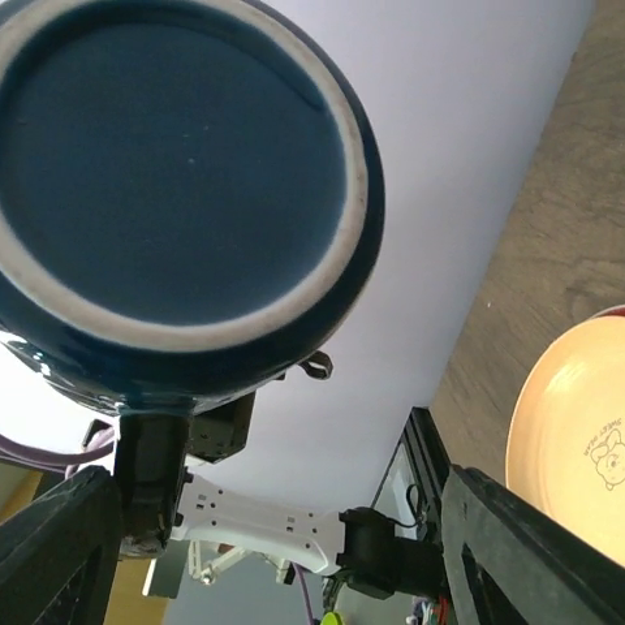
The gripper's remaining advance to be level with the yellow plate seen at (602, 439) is 0.24 meters.
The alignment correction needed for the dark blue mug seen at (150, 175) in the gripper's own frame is 0.02 meters to the left and 0.06 meters up.
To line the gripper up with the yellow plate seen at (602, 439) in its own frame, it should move 0.25 meters to the right and 0.18 meters down.
